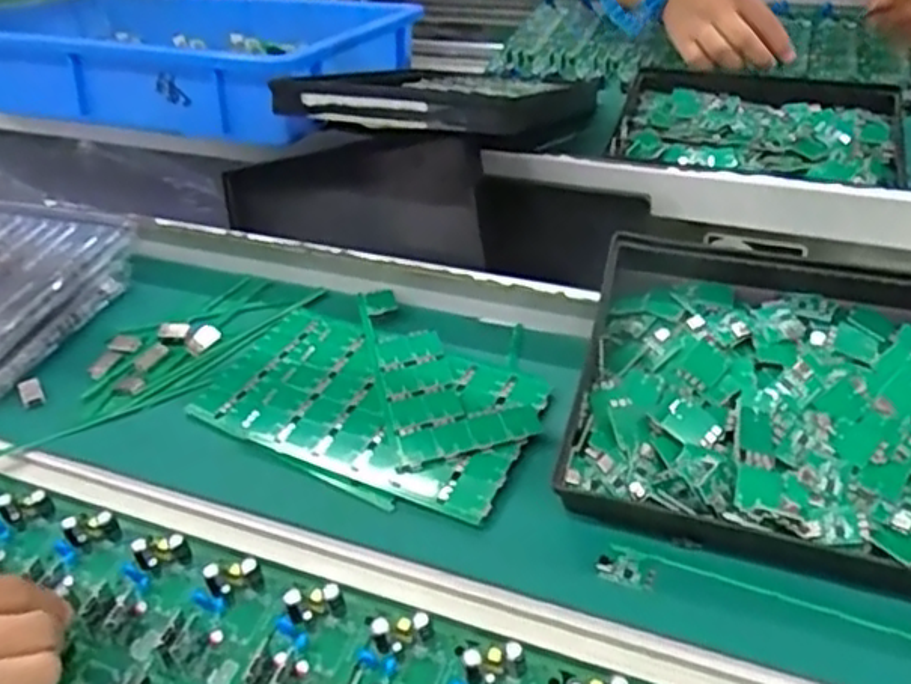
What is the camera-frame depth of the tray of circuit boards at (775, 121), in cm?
72.2
